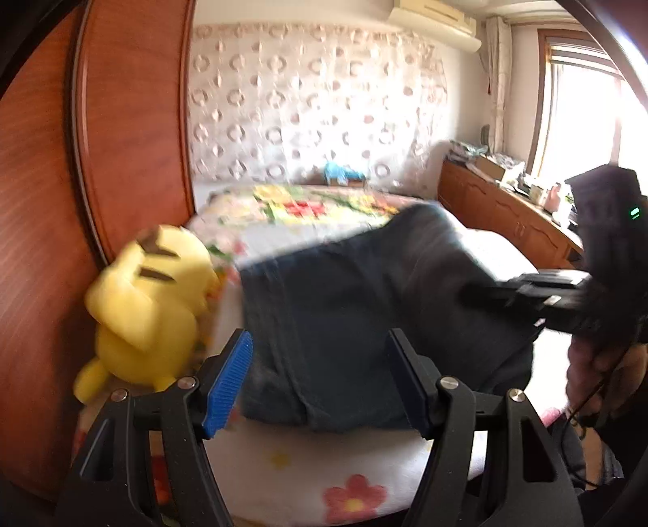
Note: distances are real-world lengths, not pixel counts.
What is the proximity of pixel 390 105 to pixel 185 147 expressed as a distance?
1.646 m

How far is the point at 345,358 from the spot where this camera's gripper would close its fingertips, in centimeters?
10.7

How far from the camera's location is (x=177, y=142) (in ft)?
2.920

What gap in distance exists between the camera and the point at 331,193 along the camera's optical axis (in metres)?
1.428

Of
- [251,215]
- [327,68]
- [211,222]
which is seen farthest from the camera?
[327,68]

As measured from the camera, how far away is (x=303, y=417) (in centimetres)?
18.8

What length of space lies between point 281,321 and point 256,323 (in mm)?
27

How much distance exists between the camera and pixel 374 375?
20.6 centimetres

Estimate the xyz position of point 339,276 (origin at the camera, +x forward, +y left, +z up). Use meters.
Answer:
(0.294, -0.025, -0.004)

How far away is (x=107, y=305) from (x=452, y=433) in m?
0.471

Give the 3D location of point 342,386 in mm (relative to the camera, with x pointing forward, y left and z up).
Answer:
(200, -21, -99)

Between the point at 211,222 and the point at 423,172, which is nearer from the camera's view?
the point at 211,222

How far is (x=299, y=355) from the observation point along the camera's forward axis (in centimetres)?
22.9

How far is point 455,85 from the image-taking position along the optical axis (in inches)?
61.10

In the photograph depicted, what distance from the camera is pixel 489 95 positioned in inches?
57.85

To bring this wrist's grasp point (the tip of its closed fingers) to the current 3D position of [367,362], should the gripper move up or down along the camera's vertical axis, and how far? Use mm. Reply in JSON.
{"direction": "down", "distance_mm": 48}

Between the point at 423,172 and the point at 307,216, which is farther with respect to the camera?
the point at 423,172

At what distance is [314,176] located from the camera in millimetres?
2048

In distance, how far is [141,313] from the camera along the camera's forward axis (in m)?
0.349

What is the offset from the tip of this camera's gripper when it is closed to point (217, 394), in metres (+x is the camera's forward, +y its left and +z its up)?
(-0.060, 0.033, -0.005)

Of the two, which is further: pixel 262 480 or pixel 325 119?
pixel 325 119

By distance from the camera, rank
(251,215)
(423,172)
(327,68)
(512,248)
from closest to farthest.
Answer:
(512,248), (251,215), (327,68), (423,172)

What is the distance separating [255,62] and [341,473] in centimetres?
224.7

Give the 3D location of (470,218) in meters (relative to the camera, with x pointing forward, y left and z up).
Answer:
(1.755, -1.265, 0.444)

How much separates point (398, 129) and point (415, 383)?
7.404 ft

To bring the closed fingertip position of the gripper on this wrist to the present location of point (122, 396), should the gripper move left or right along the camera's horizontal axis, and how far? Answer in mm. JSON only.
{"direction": "left", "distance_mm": 66}

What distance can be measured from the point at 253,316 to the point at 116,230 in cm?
61.4
